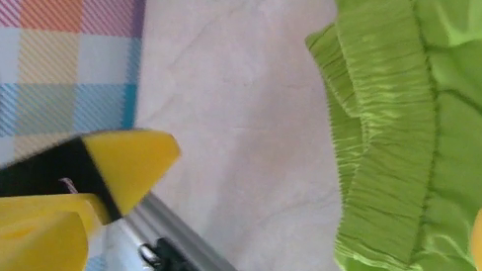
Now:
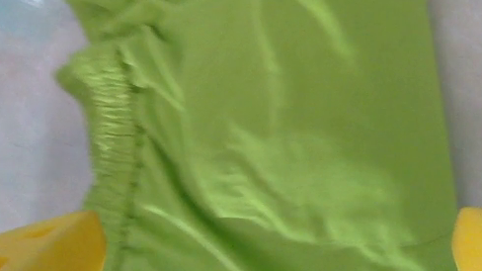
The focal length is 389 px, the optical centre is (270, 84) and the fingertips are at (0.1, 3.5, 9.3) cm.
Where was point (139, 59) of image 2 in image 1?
[445, 9]
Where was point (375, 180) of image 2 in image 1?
out of view
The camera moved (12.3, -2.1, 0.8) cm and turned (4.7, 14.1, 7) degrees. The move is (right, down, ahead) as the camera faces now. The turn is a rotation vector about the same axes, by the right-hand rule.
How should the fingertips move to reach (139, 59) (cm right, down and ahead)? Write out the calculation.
In image 1: (445, 9)
Lens distortion: small
Corrected for the turn = (445, 9) rotated by (-4.7, -14.1, -7) degrees = (331, 32)
Parallax in x = 331 - 139 = 192 px
Pixels from centre = 331 - 270 = 61 px
Depth = (focal length * move right - pixels from centre * move ahead) / parallax = (389 * 12.3 - 61 * 0.8) / 192 = (4784.7 - 48.8) / 192 = 4735.9 / 192 = 24.7 cm
Right of the camera = (x - centre x) * depth / focal length = (139 - 270) * 24.7 / 389 = -8.3 cm
Down from the camera = (y - centre y) * depth / focal length = (59 - 84) * 24.7 / 389 = -1.6 cm
Offset = (right, down, depth) - fingertips = (-8.3, -1.6, 24.7) - (0.1, 3.5, 9.3) = (-8.4, -5.1, 15.4) cm
If I closed now, would that point be between the fingertips? no
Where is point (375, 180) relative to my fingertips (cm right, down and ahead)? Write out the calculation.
In image 1: out of view, so can't triangulate
Estimated depth ~ 16.4 cm
Right of the camera = (x - centre x) * depth / focal length = (375 - 270) * 16.4 / 389 = 4.4 cm
Down from the camera = (y - centre y) * depth / focal length = (180 - 84) * 16.4 / 389 = 4.0 cm
Offset = (right, down, depth) - fingertips = (4.4, 4.0, 16.4) - (0.1, 3.5, 9.3) = (4.3, 0.5, 7.1) cm
If I closed now, would that point be between the fingertips? no
